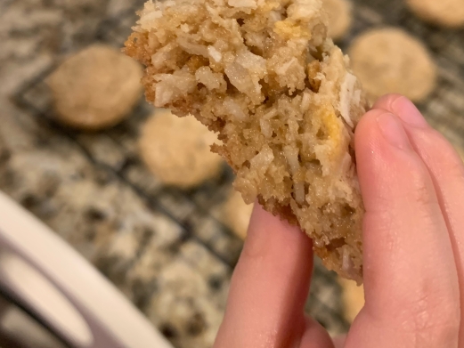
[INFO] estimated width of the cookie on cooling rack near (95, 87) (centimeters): 5.3
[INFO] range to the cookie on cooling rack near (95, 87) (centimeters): 44.5
